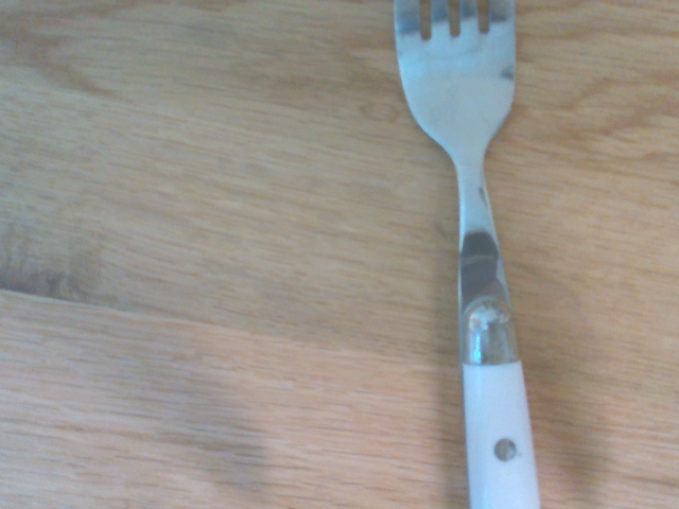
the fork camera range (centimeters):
14.1
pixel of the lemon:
not in the image
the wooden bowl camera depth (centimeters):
can't see any wooden bowl
